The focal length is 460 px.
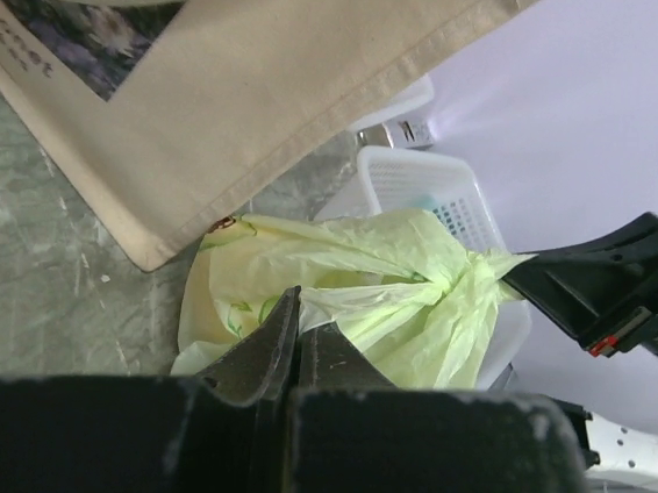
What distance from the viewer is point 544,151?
726mm

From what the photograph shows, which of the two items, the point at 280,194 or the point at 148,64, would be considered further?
the point at 280,194

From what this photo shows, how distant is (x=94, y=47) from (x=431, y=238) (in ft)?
0.655

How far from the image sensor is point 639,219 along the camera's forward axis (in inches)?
13.32

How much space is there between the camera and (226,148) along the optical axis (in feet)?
0.864

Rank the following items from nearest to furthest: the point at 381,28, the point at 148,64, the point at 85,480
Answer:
1. the point at 85,480
2. the point at 381,28
3. the point at 148,64

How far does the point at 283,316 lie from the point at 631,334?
29.9 centimetres

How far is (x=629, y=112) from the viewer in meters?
0.659

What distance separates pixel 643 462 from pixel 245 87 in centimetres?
55.3

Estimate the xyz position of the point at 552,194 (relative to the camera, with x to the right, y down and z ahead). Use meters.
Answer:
(0.360, -0.083, 0.733)

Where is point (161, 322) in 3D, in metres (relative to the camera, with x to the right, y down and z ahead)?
(-0.121, 0.055, 0.325)

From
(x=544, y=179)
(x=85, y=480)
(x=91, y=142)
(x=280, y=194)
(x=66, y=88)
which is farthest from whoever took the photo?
(x=544, y=179)

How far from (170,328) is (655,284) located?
341 mm

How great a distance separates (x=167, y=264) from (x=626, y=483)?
0.535 meters

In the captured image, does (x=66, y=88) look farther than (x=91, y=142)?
No

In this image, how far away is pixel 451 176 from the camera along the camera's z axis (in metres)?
0.666

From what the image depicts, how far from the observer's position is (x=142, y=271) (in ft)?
1.076

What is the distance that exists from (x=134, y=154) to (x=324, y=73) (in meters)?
0.132

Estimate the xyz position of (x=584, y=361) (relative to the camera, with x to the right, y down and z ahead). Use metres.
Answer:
(0.429, 0.192, 0.763)

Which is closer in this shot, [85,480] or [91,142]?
[85,480]

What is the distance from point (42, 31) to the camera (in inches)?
9.13

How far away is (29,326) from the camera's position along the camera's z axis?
0.852 ft

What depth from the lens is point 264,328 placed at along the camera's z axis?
0.353ft
